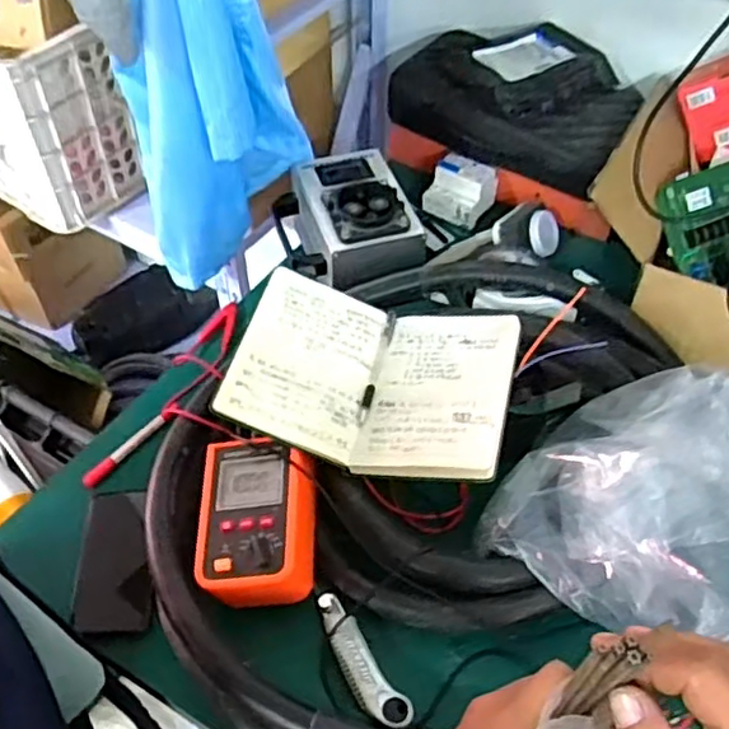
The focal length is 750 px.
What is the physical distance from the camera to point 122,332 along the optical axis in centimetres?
179.8

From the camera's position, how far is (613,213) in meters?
0.92

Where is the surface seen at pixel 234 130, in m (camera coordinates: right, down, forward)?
(-0.137, -0.239, 0.856)

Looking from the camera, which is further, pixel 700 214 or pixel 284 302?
pixel 700 214

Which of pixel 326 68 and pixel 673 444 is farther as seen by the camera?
pixel 326 68

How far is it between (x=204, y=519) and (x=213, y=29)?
0.48 m

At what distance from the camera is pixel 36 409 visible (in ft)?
4.21

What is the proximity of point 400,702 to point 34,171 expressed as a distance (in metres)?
0.96

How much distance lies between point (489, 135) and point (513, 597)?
0.63 meters

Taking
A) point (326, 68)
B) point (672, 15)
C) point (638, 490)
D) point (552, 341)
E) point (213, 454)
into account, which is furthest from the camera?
point (326, 68)

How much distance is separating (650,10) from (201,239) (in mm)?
658

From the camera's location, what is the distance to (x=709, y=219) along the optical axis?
95.3cm

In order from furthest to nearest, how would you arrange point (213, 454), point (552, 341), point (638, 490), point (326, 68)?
point (326, 68) → point (552, 341) → point (213, 454) → point (638, 490)

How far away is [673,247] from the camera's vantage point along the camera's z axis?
972mm

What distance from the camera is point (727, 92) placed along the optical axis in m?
0.98

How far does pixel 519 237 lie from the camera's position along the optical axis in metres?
1.05

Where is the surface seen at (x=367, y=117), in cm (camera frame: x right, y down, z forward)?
(0.6, -40.1, 135.9)

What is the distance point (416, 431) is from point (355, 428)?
6.3cm

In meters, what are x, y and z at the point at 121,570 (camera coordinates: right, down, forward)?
(-0.277, 0.238, 0.833)

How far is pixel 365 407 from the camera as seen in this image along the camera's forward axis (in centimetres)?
78.1

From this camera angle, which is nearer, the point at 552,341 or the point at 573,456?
the point at 573,456

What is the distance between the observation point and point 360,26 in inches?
50.14

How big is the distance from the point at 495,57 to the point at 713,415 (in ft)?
1.90
